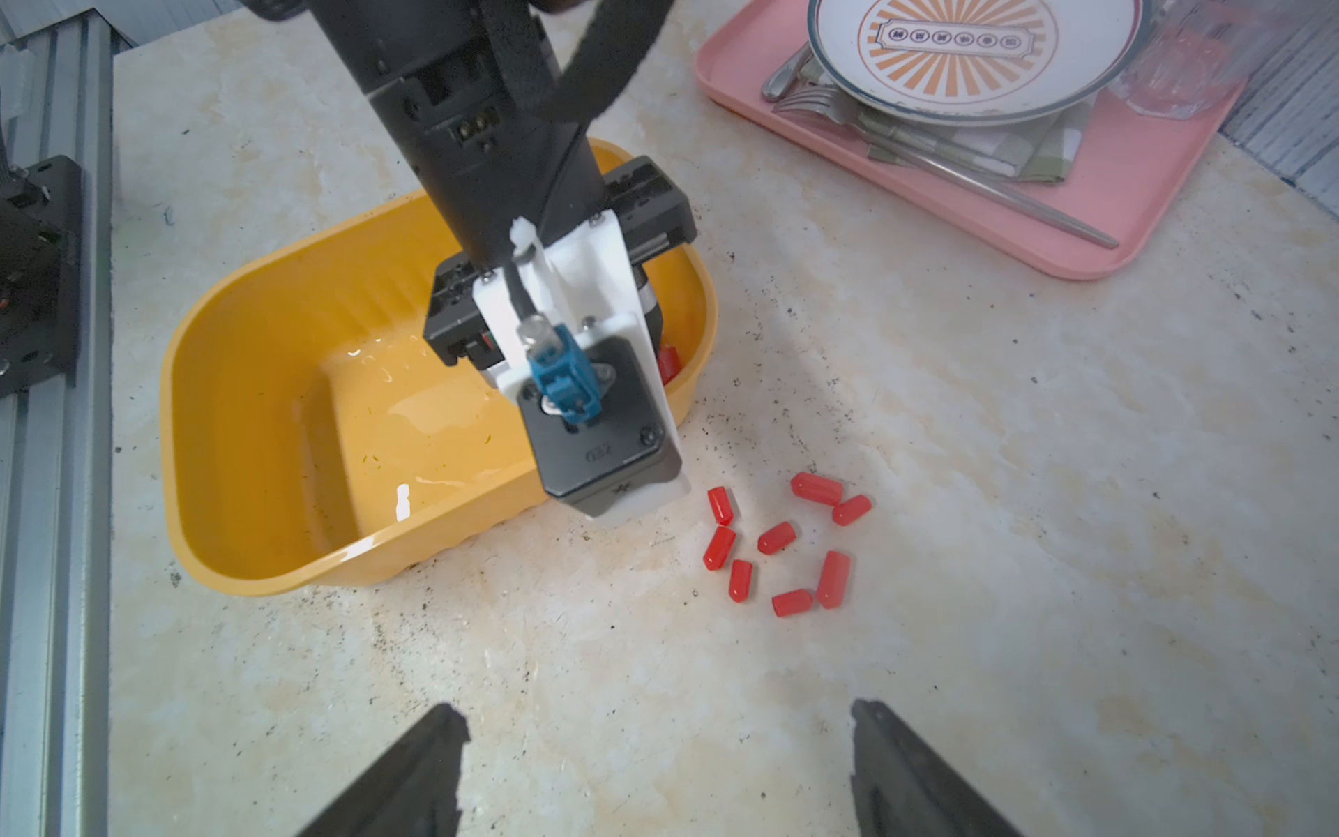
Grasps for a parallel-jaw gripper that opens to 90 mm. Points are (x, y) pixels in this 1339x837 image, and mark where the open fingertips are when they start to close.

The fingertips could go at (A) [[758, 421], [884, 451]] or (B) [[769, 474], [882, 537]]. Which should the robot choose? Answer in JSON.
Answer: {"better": "B", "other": "misses"}

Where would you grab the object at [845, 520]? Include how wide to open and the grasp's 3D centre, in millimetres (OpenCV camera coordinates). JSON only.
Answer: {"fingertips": [[763, 478], [893, 522]], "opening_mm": 65, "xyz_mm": [83, 28, 235]}

